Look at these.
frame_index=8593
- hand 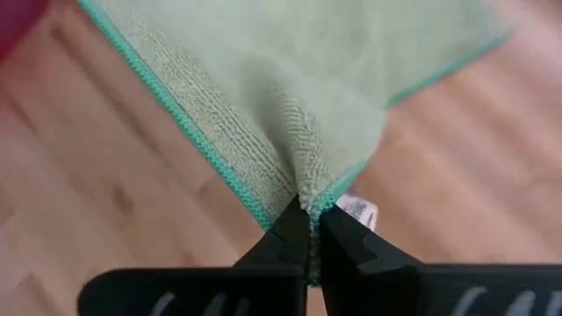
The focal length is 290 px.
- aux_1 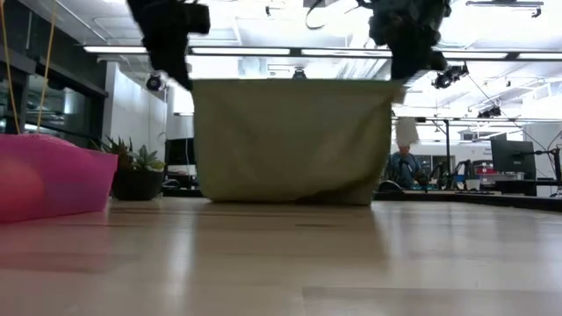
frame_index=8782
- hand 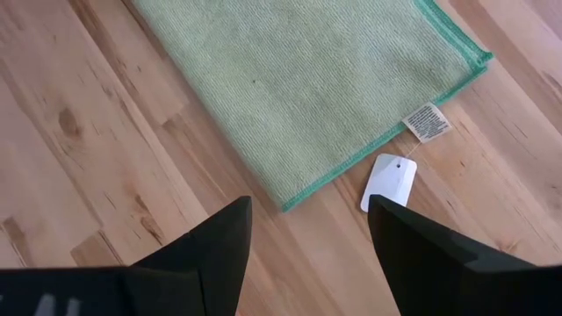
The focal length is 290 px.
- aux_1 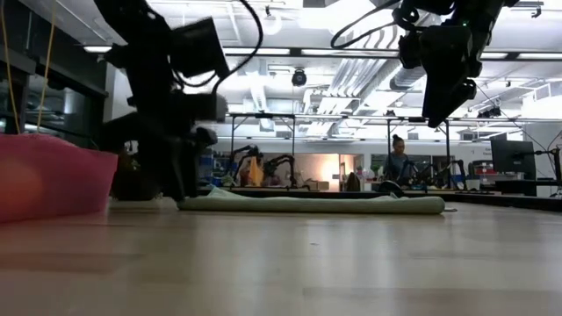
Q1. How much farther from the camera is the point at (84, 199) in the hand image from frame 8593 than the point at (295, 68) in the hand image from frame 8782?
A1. 9.1 centimetres

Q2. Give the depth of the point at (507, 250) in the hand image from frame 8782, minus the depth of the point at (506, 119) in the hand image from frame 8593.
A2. -5.4 centimetres

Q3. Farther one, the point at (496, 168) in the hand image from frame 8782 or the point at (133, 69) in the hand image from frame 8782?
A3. the point at (133, 69) in the hand image from frame 8782

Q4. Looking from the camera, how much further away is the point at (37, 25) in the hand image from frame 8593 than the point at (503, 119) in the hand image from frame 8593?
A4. about 7.2 centimetres

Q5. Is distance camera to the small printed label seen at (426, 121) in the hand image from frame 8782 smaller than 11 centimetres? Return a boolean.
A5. false

